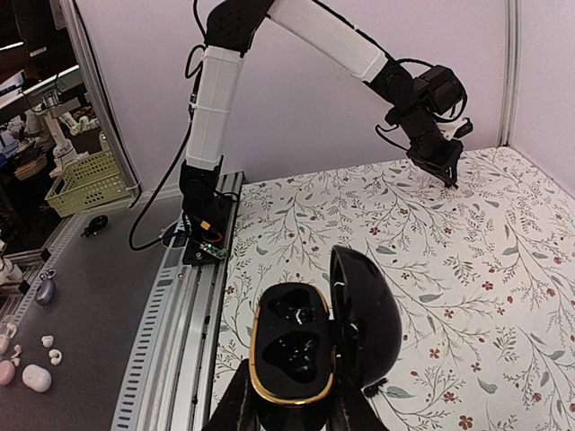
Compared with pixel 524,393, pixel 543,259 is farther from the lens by 5.3in.
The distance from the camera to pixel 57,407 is 11.4in.
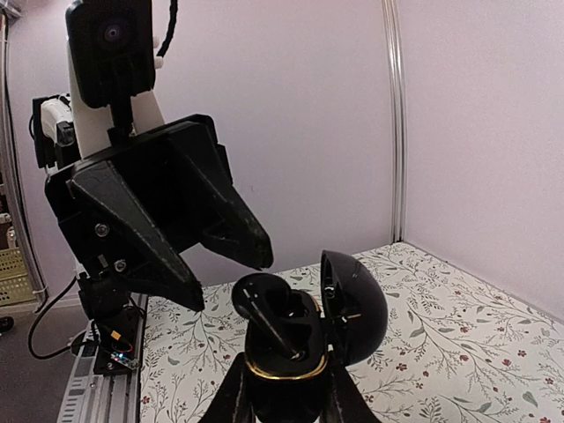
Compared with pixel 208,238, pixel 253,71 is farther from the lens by 19.7in.
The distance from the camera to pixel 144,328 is 20.1in.
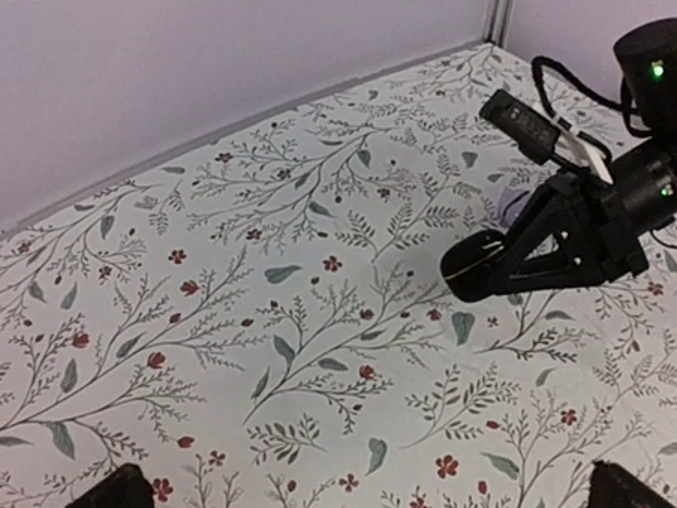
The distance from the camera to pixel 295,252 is 18.0in.
